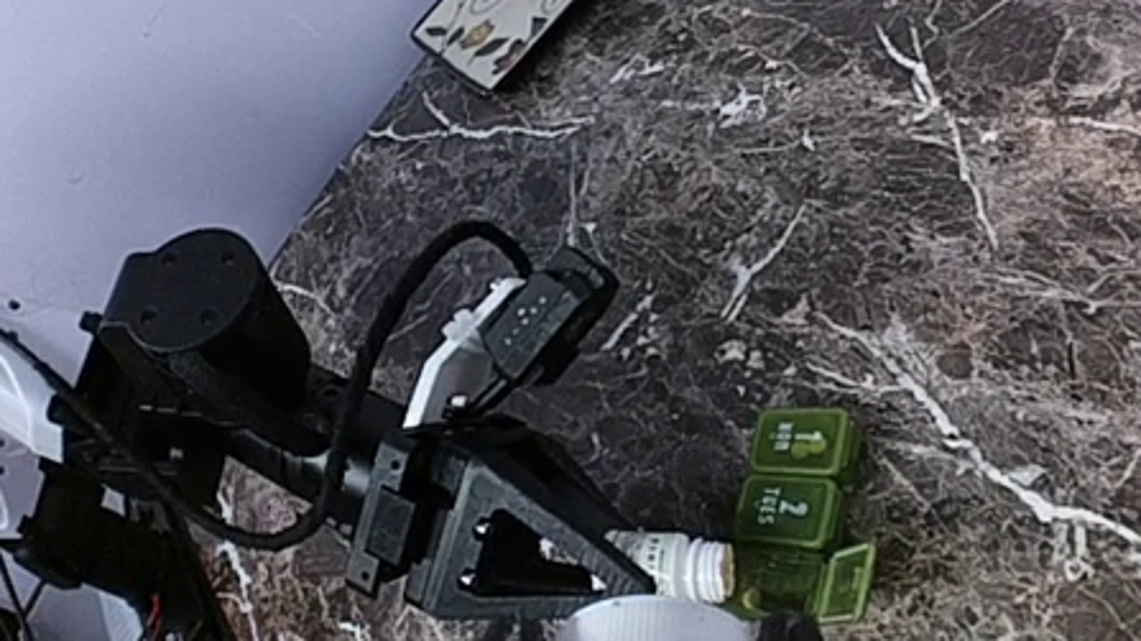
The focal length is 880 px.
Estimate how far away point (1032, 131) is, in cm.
38.6
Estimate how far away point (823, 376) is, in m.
0.38
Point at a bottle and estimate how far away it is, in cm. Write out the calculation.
Location: (685, 565)
Endpoints: (630, 557), (734, 575)
Size in pixels = √((734 - 630)² + (575 - 557)²) = 106 px
Actual size ≈ 3.8 cm
Distance from the camera = focal length · actual size / size in pixels = 880 · 3.8 / 106 = 31.5 cm
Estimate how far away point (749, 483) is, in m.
0.34
